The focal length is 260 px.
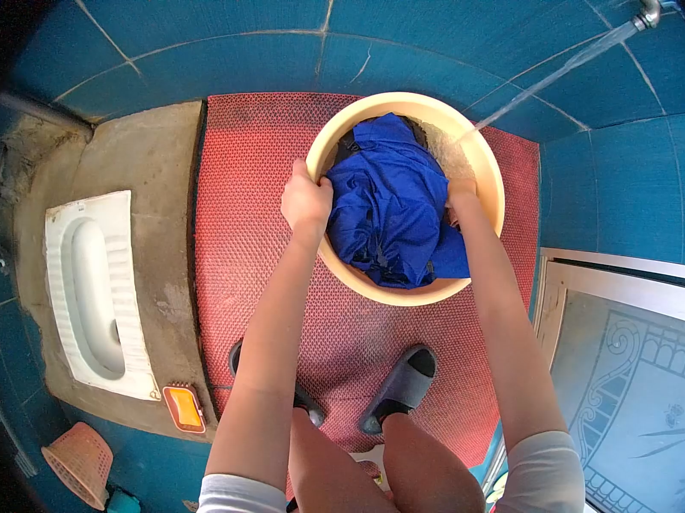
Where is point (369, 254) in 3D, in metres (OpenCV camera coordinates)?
(0.046, -0.003, 0.442)

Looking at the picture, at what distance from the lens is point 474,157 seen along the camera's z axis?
1.453ft

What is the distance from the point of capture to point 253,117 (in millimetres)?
462

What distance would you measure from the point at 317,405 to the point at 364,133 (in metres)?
0.579

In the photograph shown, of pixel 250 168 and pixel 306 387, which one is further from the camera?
pixel 306 387

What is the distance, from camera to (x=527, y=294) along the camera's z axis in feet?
1.972

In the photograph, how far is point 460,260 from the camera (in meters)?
0.415

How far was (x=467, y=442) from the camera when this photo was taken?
0.636 m

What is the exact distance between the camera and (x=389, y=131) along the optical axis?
1.303 feet

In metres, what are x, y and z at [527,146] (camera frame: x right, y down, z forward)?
(0.499, -0.311, 0.543)

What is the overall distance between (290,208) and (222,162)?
0.769ft

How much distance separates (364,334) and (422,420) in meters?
0.338

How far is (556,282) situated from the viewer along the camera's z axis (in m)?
0.544

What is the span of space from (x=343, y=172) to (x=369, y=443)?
0.658 metres

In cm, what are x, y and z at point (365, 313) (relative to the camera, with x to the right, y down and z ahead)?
(4.7, 12.1, 54.8)

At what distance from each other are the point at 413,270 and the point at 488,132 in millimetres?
438

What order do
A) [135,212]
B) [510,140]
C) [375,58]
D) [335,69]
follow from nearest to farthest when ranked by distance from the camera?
[375,58] < [335,69] < [135,212] < [510,140]

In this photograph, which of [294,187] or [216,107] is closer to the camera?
[294,187]

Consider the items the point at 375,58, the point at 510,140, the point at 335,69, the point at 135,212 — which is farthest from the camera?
the point at 510,140

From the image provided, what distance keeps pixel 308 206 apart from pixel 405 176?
6.33 inches

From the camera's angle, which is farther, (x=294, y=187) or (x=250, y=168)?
(x=250, y=168)

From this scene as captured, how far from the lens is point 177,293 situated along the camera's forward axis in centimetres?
45.0

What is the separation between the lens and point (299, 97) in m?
0.456
